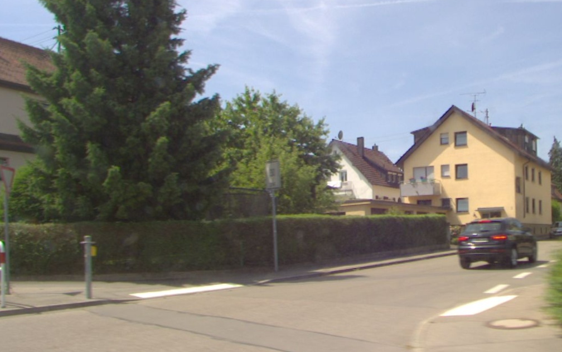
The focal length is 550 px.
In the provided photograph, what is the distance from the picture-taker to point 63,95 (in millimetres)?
17640

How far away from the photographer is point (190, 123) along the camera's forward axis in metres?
18.4

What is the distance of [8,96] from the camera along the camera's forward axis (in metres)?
27.3

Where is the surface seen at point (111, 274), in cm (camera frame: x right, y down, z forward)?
(-471, 271, 1648)

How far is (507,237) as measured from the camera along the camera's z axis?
15.9 meters

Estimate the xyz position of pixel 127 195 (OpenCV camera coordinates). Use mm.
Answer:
(-4164, 577, 16315)

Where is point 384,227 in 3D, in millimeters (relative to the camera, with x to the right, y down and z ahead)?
(4511, 2113, 23559)

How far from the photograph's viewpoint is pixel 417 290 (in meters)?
12.0

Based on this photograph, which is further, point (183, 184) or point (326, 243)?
point (326, 243)

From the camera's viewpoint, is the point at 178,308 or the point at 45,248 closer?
the point at 178,308

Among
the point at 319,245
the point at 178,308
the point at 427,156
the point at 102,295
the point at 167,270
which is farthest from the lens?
the point at 427,156

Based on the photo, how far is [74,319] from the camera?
33.4ft

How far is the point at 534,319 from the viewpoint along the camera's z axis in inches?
279

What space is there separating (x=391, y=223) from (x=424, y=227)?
12.4 feet

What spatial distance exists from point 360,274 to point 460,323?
33.1ft

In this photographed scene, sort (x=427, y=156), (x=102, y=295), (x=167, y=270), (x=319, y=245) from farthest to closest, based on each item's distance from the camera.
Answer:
(x=427, y=156) > (x=319, y=245) > (x=167, y=270) > (x=102, y=295)

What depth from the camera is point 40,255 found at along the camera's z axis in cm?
1710

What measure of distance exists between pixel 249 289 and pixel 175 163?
535 centimetres

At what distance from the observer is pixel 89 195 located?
1740 cm

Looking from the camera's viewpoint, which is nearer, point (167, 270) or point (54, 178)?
point (167, 270)

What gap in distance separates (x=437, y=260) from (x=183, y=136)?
11.6m

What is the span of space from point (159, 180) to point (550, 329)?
13.2 metres

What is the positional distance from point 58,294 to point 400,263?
42.1 feet
